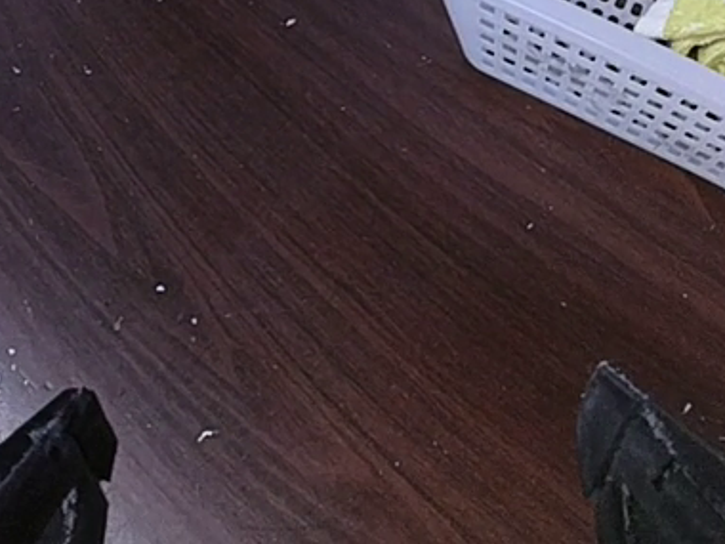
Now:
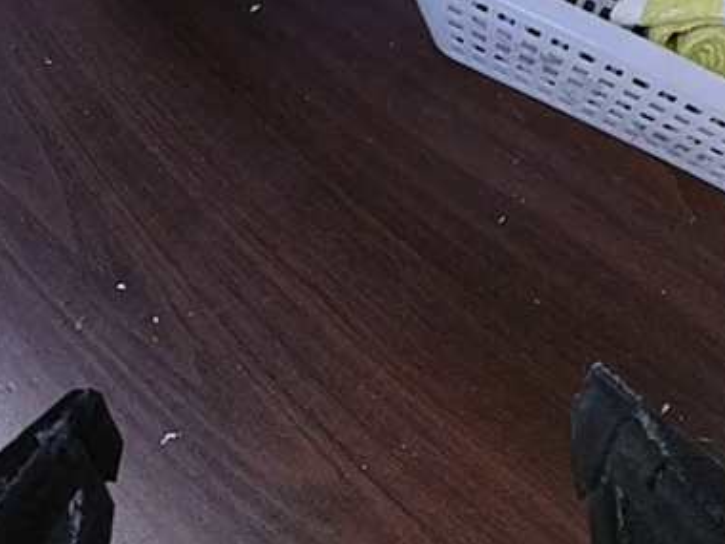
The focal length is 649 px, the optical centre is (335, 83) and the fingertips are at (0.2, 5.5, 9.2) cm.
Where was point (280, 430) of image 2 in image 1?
[315, 427]
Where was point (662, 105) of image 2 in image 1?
[684, 114]
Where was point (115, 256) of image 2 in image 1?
[154, 259]
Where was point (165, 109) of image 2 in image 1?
[203, 118]
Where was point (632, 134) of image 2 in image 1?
[654, 143]
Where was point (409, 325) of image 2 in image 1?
[441, 326]
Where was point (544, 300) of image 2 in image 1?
[571, 303]
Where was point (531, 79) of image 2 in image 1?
[558, 90]
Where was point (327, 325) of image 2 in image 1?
[361, 326]
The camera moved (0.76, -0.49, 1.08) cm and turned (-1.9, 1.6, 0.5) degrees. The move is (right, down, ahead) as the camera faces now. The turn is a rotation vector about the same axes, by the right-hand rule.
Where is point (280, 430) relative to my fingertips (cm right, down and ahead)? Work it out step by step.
Same point in image 1: (315, 427)
Lens distortion: significant, but it mostly cancels in the depth
Corrected for the turn = (315, 427) rotated by (1.9, -1.6, -0.5) degrees = (300, 401)
Disparity in y = 401 - 430 = -29 px
Pixels from centre = 401 - 83 = 318 px
Depth = (focal length * move down - pixels from centre * move ahead) / disparity = (649 * (-0.49) - 318 * 1.08) / (-29) = (-318.01 - 343.44) / (-29) = -661.45 / (-29) = 22.8 cm
Right of the camera ~ -2.2 cm
Down from the camera ~ 13.5 cm
From the fingertips = (right, down, depth) - fingertips = (-2.2, 13.5, 22.8) - (0.2, 5.5, 9.2) = (-2.4, 8.0, 13.6) cm
Would closing now pinch that exact spot? no
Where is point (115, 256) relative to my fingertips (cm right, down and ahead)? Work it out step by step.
Same point in image 1: (154, 259)
Lens distortion: too large to triangulate
Depth ~ 26.1 cm
Right of the camera ~ -9.5 cm
Down from the camera ~ 7.4 cm
From the fingertips = (right, down, depth) - fingertips = (-9.5, 7.4, 26.1) - (0.2, 5.5, 9.2) = (-9.7, 1.9, 16.9) cm
Would closing now pinch that exact spot? no
